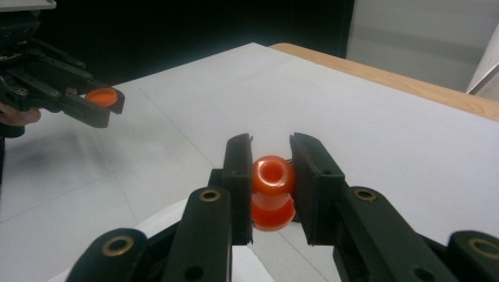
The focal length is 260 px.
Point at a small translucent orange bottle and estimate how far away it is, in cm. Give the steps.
Pixel: (272, 205)
Edge pixels: (273, 155), (273, 229)
Size in pixels = 229 - 155 = 74 px
True size ≈ 3.0 cm
Distance = focal length × true size / size in pixels = 260 × 3.0 / 74 = 10.5 cm
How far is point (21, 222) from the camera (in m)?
0.240
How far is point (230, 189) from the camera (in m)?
0.075
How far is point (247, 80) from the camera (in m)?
0.450
